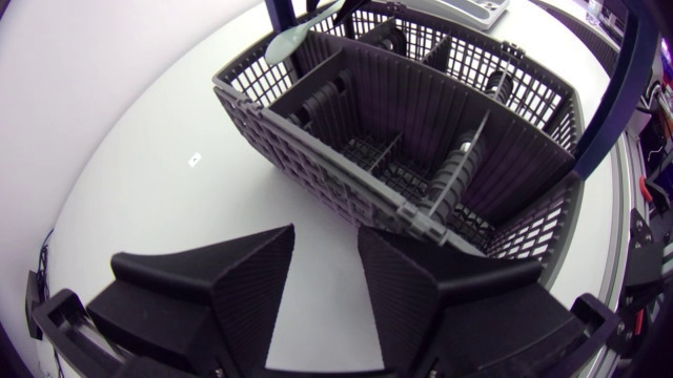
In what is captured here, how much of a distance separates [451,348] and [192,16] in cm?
70.0

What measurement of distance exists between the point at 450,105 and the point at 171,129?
378 millimetres

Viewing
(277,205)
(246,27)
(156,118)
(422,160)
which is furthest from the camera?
(246,27)

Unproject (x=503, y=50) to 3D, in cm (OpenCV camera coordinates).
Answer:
(13.0, -8.9, 12.3)

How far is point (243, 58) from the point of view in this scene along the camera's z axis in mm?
158

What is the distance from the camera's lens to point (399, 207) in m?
0.08

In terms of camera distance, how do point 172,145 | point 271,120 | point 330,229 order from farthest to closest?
point 172,145, point 330,229, point 271,120

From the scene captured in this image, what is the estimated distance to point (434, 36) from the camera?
0.16 m

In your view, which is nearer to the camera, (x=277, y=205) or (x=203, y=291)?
(x=203, y=291)

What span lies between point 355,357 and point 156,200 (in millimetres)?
294

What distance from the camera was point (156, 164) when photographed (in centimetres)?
29.0

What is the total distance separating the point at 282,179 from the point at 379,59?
148 millimetres

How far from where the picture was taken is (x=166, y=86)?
0.41 m

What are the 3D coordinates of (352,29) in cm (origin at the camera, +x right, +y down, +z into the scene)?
(2.5, -13.7, 20.1)

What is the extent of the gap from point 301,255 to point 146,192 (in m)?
0.25

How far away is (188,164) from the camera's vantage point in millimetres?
273

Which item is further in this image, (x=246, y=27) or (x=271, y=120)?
(x=246, y=27)

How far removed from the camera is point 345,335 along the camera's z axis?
153 mm

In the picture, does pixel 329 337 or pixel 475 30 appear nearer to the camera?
pixel 475 30

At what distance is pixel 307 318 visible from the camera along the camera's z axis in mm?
165

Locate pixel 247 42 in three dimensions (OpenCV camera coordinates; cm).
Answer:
(-16.0, -26.2, 41.4)

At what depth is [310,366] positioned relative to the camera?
5.61 inches

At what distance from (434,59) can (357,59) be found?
0.196 feet
